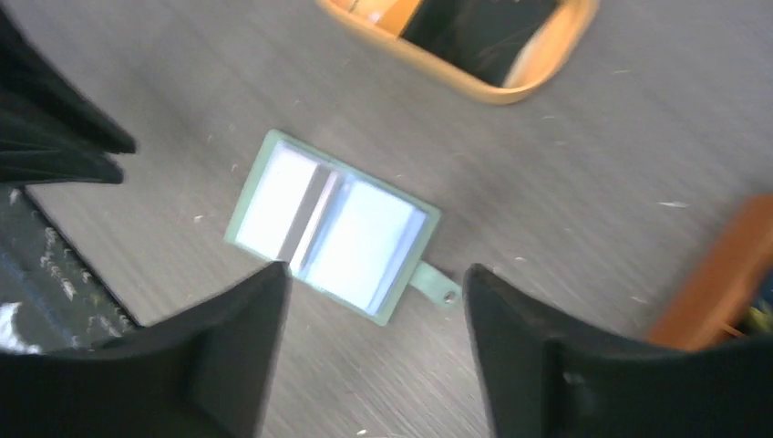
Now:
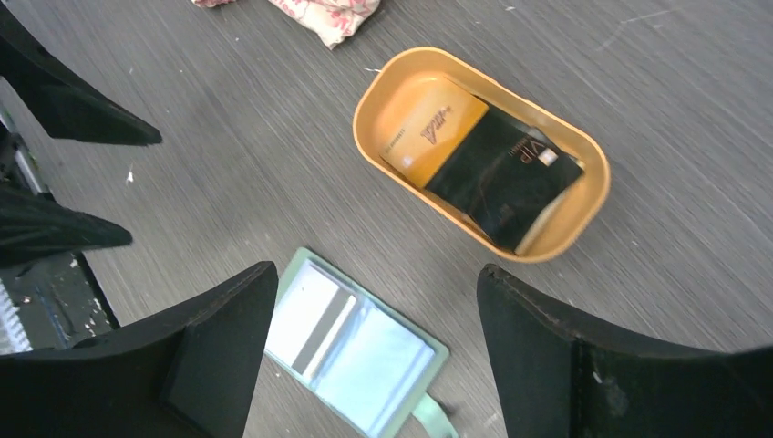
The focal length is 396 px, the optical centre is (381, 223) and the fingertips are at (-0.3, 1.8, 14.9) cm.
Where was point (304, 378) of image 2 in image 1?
[292, 268]
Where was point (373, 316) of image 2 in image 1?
[357, 190]
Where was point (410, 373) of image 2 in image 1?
[403, 243]
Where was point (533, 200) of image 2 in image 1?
[513, 38]
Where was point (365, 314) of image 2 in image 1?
[348, 189]
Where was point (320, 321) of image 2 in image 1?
[301, 206]
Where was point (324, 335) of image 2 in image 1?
[307, 220]
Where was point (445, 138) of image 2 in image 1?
out of view
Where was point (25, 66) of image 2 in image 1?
out of view
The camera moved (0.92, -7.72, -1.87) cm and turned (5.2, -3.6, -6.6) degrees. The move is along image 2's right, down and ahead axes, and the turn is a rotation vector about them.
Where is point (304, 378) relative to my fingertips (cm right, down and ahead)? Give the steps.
Match in image 1: (292, 268)
Lens distortion: small
Corrected for the turn = (292, 268) rotated by (-5.2, 3.6, 6.6) degrees = (310, 295)
Disparity in y = 295 - 378 = -83 px
Pixels from centre = 295 - 223 = 72 px
Depth = (focal length * move down - pixels from centre * move ahead) / disparity = (396 * (-7.72) - 72 * (-1.87)) / (-83) = (-3057.12 - (-134.64)) / (-83) = -2922.48 / (-83) = 35.2 cm
Right of the camera = (x - centre x) * depth / focal length = (304 - 381) * 35.2 / 396 = -6.8 cm
Down from the camera = (y - centre y) * depth / focal length = (378 - 223) * 35.2 / 396 = 13.8 cm
From the fingertips = (right, down, depth) - fingertips = (-6.8, 13.8, 35.2) - (-0.3, 1.8, 14.9) = (-6.5, 12.0, 20.3) cm
Between the fingers? no
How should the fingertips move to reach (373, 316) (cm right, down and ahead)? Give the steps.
Match in image 1: (357, 190)
Lens distortion: small
Corrected for the turn = (357, 190) rotated by (-5.2, 3.6, 6.6) degrees = (384, 225)
Disparity in y = 225 - 316 = -91 px
Pixels from centre = 225 - 223 = 2 px
Depth = (focal length * move down - pixels from centre * move ahead) / disparity = (396 * (-7.72) - 2 * (-1.87)) / (-91) = (-3057.12 - (-3.74)) / (-91) = -3053.38 / (-91) = 33.6 cm
Right of the camera = (x - centre x) * depth / focal length = (373 - 381) * 33.6 / 396 = -0.7 cm
Down from the camera = (y - centre y) * depth / focal length = (316 - 223) * 33.6 / 396 = 7.9 cm
From the fingertips = (right, down, depth) - fingertips = (-0.7, 7.9, 33.6) - (-0.3, 1.8, 14.9) = (-0.4, 6.1, 18.7) cm
Between the fingers? no
